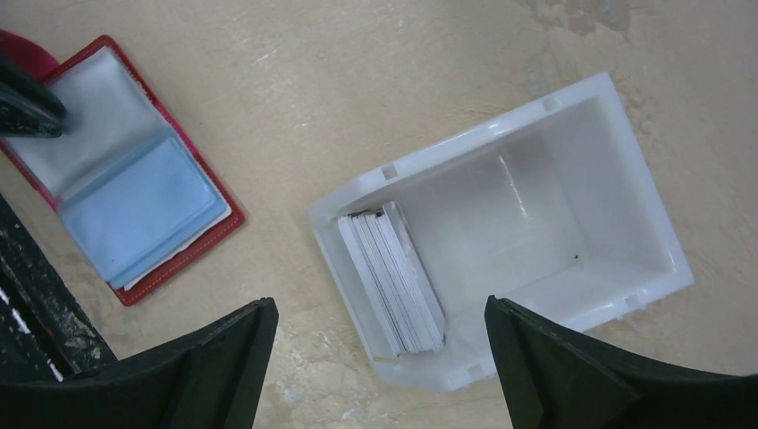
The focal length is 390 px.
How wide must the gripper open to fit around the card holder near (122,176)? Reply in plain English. A gripper closing on the card holder near (122,176) needs an opening of about 98 mm.
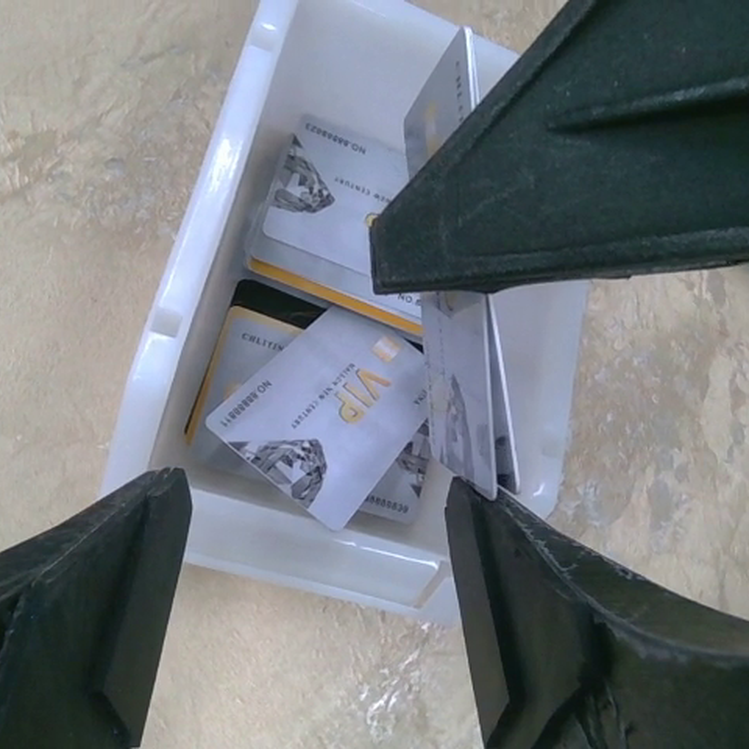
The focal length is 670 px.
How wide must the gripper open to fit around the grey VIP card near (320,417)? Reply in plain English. A gripper closing on the grey VIP card near (320,417) needs an opening of about 53 mm.
